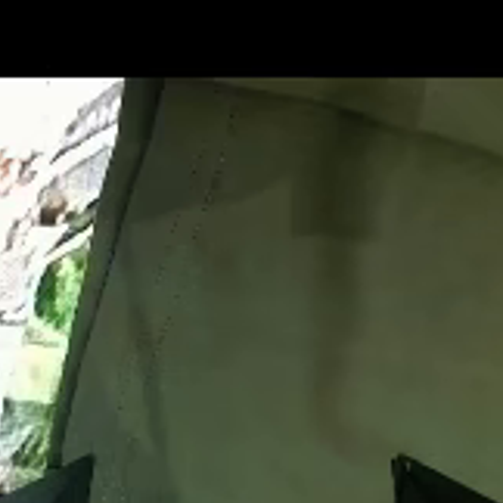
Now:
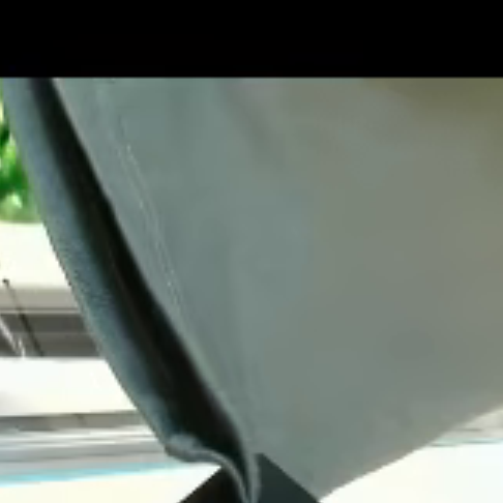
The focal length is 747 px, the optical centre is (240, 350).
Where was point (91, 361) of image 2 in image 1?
out of view
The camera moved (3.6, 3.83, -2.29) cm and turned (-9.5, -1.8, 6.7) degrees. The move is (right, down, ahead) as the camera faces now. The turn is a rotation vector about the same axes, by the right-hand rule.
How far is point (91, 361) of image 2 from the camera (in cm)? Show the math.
In image 1: out of view, so can't triangulate
Estimated depth ≈ 29.3 cm
